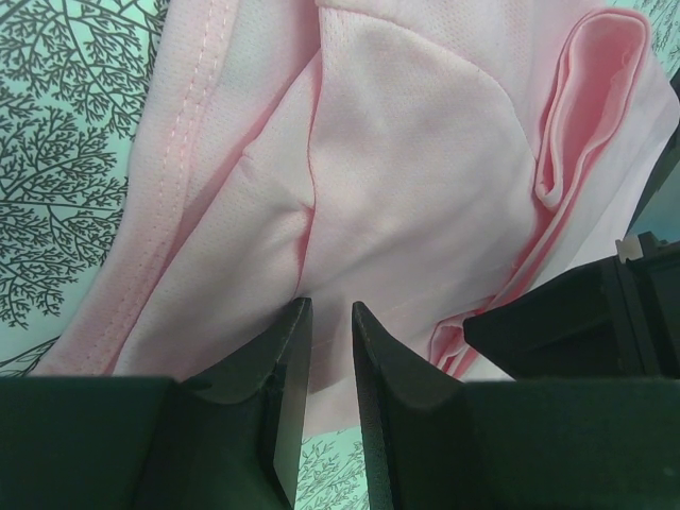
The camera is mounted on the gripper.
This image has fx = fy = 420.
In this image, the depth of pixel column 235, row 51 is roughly 3.9 in.
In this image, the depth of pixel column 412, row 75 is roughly 5.0 in.
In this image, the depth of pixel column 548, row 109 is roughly 7.4 in.
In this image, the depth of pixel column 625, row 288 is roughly 5.6 in.
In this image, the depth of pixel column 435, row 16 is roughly 4.9 in.
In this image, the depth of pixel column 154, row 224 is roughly 4.1 in.
